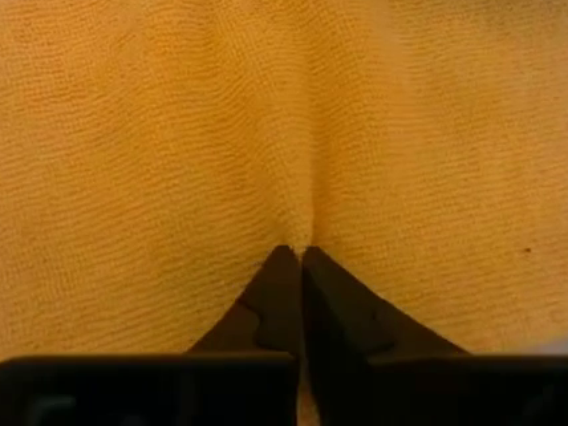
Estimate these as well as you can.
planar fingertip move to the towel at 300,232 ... 1 millimeter left / 5 millimeters up
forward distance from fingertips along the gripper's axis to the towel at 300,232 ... 6 millimeters
